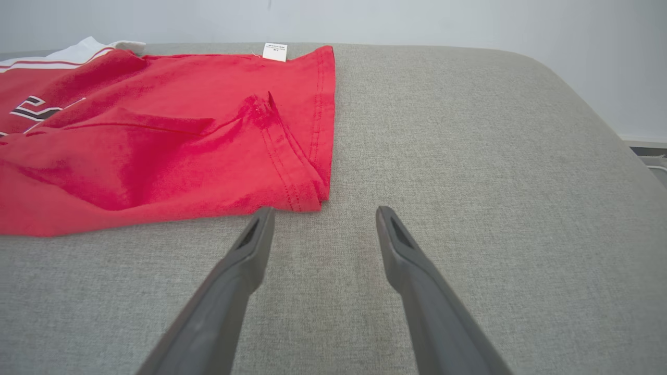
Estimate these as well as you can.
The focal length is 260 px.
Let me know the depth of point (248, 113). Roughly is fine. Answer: About 21 cm.
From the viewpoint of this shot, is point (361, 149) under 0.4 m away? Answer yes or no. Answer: yes
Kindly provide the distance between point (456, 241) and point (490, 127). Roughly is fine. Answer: About 13 cm.
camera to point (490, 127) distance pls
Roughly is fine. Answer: About 23 cm from the camera.
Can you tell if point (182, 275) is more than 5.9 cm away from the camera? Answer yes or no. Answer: yes
